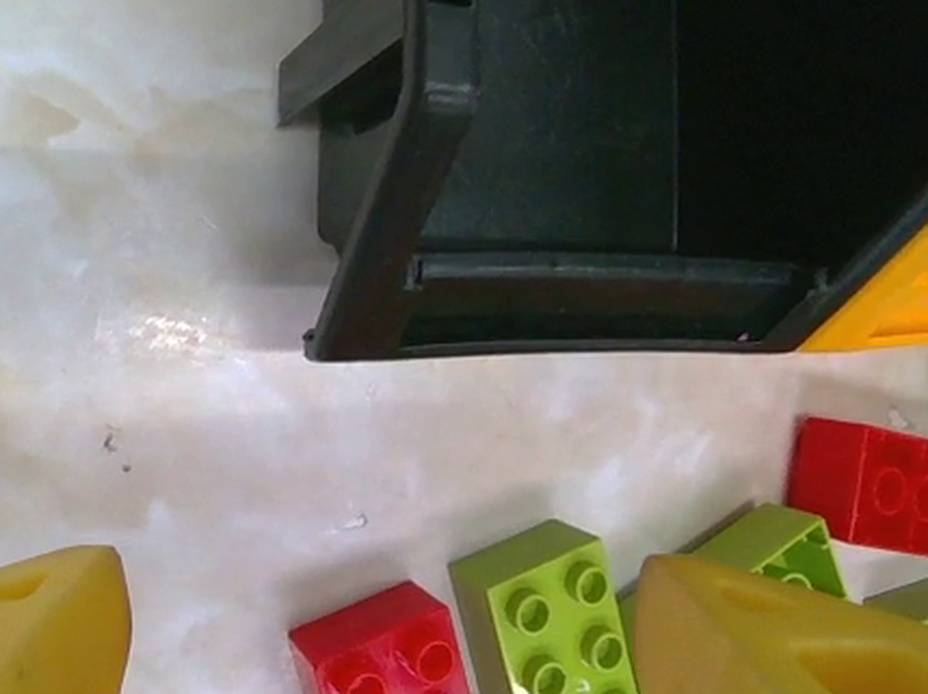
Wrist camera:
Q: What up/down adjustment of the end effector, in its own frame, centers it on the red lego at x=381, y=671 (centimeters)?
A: Down 7.7 cm.
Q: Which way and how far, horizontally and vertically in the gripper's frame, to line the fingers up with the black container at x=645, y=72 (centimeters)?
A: Right 6.9 cm, then up 2.4 cm.
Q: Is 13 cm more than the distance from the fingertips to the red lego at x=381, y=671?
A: Yes.
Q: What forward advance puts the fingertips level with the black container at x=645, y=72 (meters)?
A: Roughly 0.156 m.
